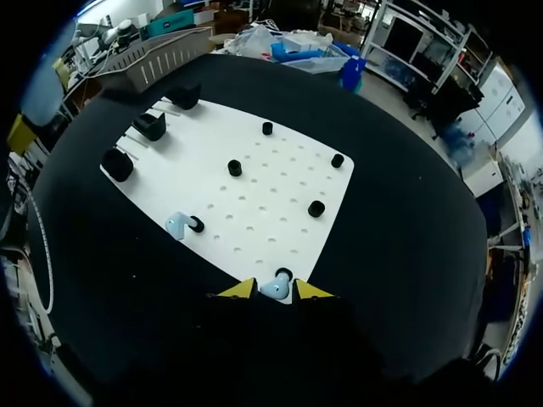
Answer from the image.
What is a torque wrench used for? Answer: It tightens a bolt or nut to a specific torque.
i need the depth for the point at [377, 312]
Tell me briefly. Answer: Estimated at 13.3 centimeters.
Which is farther away in this picture, the point at [273, 286] or the point at [248, 84]? Tell me briefly. Answer: My answer is the point at [248, 84].
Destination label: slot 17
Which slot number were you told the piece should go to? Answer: It should go to slot 17.
please estimate depth for the point at [125, 175]
Tell me briefly. Answer: Estimated at 13.8 centimeters.
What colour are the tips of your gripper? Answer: Yellow
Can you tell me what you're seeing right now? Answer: I see a perforated board holding several small pieces on a dark tabletop, with my gripper tips at its near edge and a cluttered workshop behind.
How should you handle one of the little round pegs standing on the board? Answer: Grip it gently by its sides and lift it straight up so you don't knock the neighbouring pieces.
The point at [400, 279] is how far from the camera? Tell me briefly. Answer: Roughly 14.5 centimeters.
